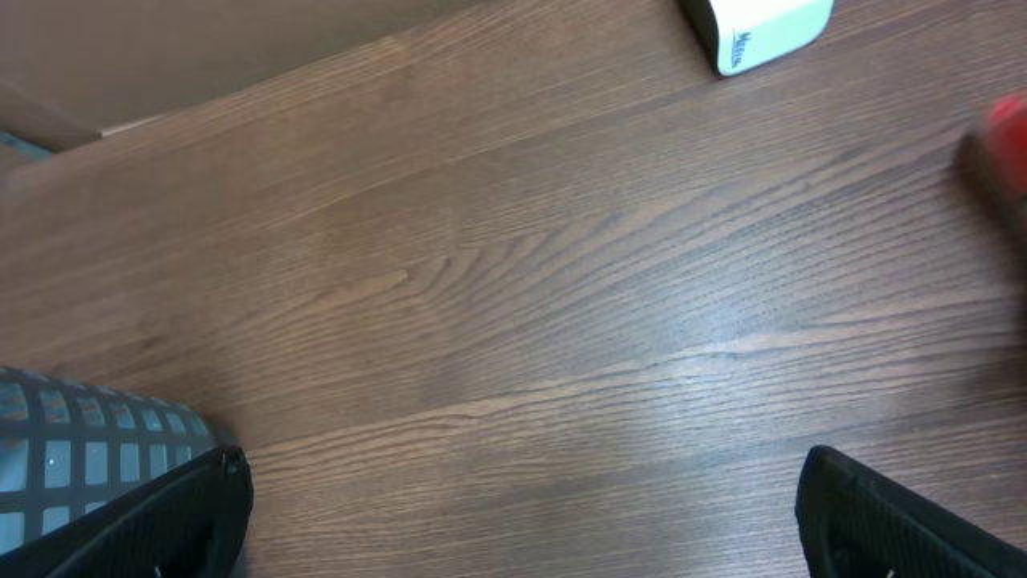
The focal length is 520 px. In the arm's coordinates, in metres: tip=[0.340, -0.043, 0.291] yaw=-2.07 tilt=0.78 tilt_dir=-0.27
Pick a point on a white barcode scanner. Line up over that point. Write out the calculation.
White barcode scanner: pixel (750, 31)
Spot straight below the gripper: (602, 458)
Offset right in the picture ≈ 0.125 m
Offset up in the picture ≈ 0.308 m
Picture right, in the arm's axes = (cos(yaw), sin(yaw)) = (cos(-2.07), sin(-2.07)) = (-0.479, -0.878)
Picture up, in the arm's axes = (-sin(yaw), cos(yaw)) = (0.878, -0.479)
Move = offset right * picture right + offset up * picture up = 0.125 * (-0.479, -0.878) + 0.308 * (0.878, -0.479) = (0.211, -0.257) m
New position = tip + move = (0.340, -0.043) + (0.211, -0.257) = (0.551, -0.300) m
Distance to move = sqrt(0.211^2 + (-0.257)^2) = 0.333 m
Already lined up (within 0.02 m)? 0.333 >= 0.02, so no
